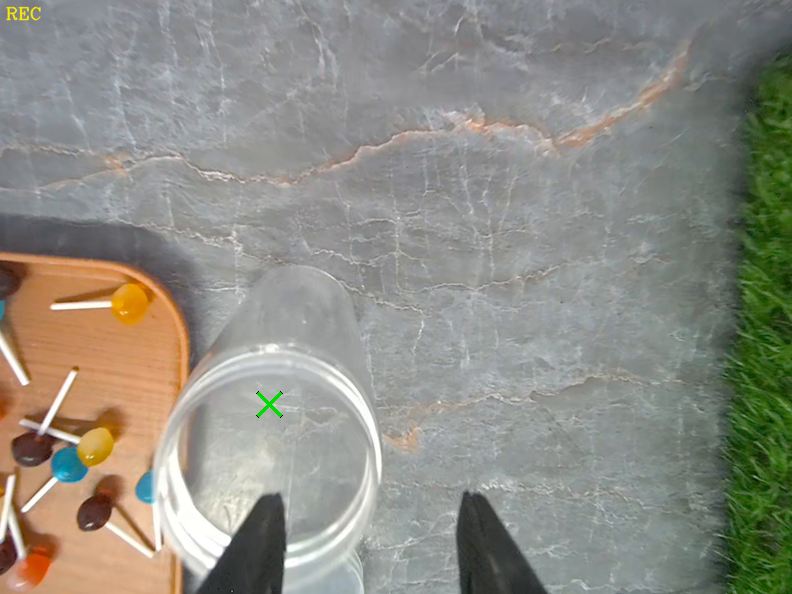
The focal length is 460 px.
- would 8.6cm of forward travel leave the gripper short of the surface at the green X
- Yes.
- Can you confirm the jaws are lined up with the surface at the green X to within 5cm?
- No.
